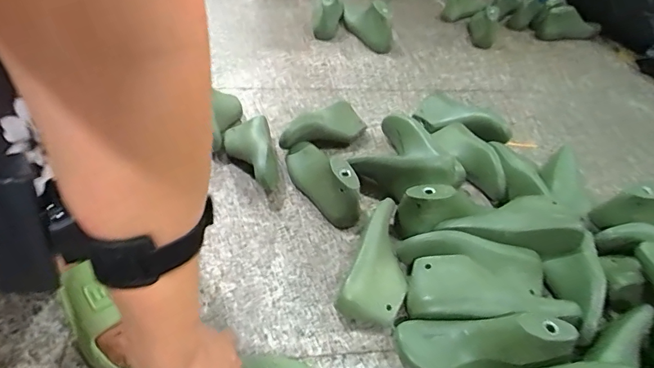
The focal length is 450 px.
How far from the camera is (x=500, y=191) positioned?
0.708 meters

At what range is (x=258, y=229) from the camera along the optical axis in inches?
24.91

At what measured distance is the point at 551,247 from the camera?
59.3 cm

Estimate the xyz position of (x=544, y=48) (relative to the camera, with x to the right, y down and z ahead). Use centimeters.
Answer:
(55.8, -34.9, 114.3)

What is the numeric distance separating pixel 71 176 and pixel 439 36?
1139mm

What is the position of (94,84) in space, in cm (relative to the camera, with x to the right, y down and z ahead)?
(-8.7, -3.8, 16.7)

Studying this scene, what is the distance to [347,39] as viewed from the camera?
113.2 cm

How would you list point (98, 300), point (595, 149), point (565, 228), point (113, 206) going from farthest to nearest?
point (595, 149) > point (565, 228) > point (98, 300) > point (113, 206)

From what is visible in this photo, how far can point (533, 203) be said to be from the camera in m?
0.622

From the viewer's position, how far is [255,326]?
526mm

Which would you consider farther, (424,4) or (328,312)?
(424,4)

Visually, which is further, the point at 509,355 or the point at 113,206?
the point at 509,355

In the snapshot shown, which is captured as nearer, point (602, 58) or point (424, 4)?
point (602, 58)

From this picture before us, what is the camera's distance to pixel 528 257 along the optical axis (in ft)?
1.936

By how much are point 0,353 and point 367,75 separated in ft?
2.636

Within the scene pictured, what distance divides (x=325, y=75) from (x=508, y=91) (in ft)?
1.397

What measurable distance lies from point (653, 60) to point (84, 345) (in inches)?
54.36

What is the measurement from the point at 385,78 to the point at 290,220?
1.587 ft

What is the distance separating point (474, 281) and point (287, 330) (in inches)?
9.01

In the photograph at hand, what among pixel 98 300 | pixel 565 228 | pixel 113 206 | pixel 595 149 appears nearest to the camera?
pixel 113 206

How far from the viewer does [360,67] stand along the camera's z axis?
1.029 m

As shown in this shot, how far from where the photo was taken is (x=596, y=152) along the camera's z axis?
0.880 meters

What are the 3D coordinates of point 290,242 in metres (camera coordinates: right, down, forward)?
(-0.051, 0.081, 0.622)
